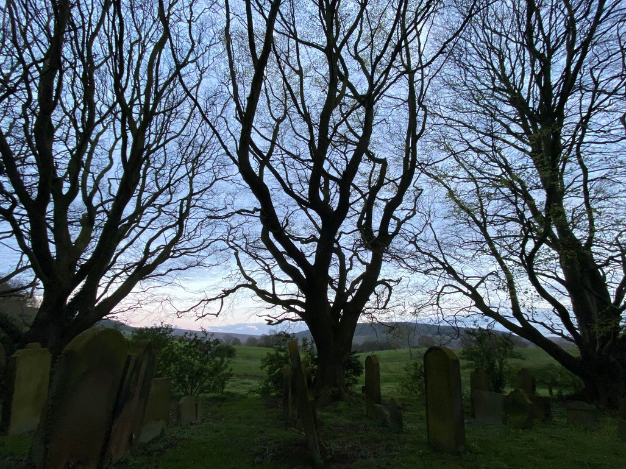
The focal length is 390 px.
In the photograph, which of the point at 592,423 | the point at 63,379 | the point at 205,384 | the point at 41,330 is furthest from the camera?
the point at 205,384

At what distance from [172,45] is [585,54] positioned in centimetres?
868

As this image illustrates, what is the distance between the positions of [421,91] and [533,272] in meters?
5.28

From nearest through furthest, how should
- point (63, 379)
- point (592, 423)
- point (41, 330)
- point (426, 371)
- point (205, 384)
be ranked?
point (63, 379), point (426, 371), point (592, 423), point (41, 330), point (205, 384)

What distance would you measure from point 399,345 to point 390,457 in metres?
7.47

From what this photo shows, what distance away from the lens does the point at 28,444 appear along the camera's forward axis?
5.88m

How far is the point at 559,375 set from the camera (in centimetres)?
1385

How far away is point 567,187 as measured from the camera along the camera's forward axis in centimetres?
857

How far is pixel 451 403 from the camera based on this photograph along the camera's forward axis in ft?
17.8

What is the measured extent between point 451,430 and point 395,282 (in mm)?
6604

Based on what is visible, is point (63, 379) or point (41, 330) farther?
point (41, 330)

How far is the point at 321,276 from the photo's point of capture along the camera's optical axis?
31.0ft

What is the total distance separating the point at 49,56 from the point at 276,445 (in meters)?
8.65

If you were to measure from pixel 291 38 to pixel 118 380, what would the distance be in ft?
27.2

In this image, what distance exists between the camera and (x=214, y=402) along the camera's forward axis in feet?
35.8

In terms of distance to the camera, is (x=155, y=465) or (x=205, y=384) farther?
(x=205, y=384)

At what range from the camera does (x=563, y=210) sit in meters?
8.59

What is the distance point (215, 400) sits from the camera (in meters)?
11.3

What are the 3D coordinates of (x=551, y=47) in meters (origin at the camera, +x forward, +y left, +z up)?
(8.96, -5.51, 4.32)

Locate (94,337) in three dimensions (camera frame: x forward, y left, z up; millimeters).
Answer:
(4329, 2454, -1158)

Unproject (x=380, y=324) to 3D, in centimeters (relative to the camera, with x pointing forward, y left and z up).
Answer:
(1207, -212, -284)

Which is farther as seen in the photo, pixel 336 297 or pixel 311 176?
pixel 336 297

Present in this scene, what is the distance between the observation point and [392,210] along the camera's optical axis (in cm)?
1044
